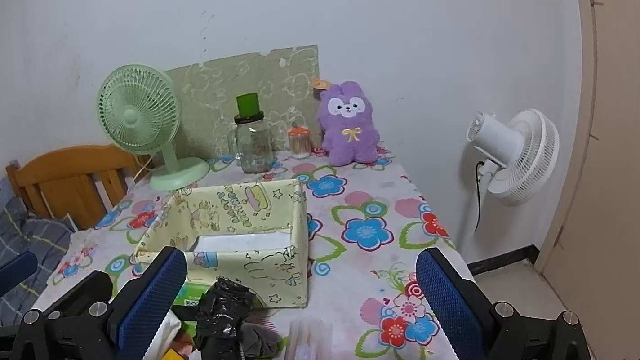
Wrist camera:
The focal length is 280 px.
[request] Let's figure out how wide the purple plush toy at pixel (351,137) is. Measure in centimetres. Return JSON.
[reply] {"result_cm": 12.3}
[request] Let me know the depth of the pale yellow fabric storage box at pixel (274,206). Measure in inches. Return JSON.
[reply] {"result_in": 15.8}
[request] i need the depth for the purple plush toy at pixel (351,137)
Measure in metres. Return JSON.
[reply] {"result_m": 0.621}
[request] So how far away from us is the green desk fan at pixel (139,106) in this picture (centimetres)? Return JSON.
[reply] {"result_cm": 50.1}
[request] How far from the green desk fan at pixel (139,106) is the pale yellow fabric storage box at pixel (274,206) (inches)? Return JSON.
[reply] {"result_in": 14.5}
